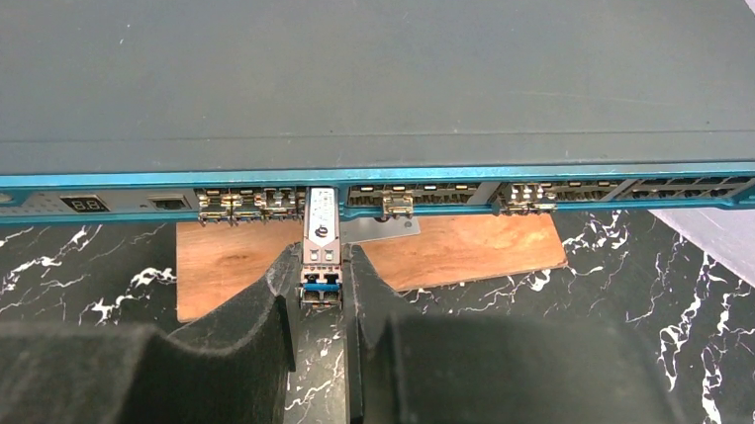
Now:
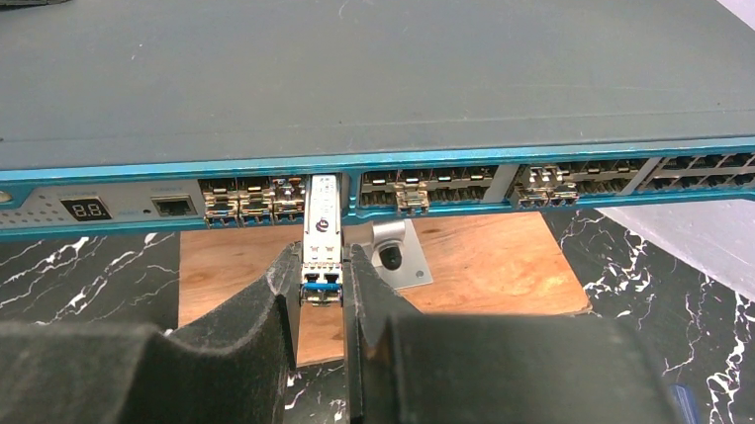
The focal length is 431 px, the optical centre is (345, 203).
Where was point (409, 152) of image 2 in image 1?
[396, 168]
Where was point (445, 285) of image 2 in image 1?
[432, 236]
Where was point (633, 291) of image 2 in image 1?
[609, 247]
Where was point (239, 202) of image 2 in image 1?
[232, 203]
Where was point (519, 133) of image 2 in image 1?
[506, 151]
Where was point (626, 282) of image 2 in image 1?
[604, 239]
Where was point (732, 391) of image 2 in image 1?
[680, 342]
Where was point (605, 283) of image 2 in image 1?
[584, 239]
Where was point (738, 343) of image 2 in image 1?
[696, 300]
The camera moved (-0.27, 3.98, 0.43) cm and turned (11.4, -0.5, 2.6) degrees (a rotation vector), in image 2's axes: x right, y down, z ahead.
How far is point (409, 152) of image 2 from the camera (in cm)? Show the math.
Same point in image 1: (396, 168)
Lens distortion: small
Corrected for the turn = (396, 168) rotated by (-11.4, 0.5, -2.6) degrees = (400, 252)
Disparity in y = 252 - 152 = 100 px
Pixels from centre = 252 - 203 = 49 px
Depth = (focal length * move down - pixels from centre * move ahead) / disparity = (431 * 3.98 - 49 * 0.43) / 100 = (1715.38 - 21.07) / 100 = 1694.31 / 100 = 16.9 cm
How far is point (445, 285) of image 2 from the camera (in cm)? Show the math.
Same point in image 1: (432, 236)
Lens distortion: small
Corrected for the turn = (432, 236) rotated by (-11.4, 0.5, -2.6) degrees = (443, 321)
Disparity in y = 321 - 285 = 36 px
Pixels from centre = 321 - 203 = 118 px
Depth = (focal length * move down - pixels from centre * move ahead) / disparity = (431 * 3.98 - 118 * 0.43) / 36 = (1715.38 - 50.74) / 36 = 1664.64 / 36 = 46.2 cm
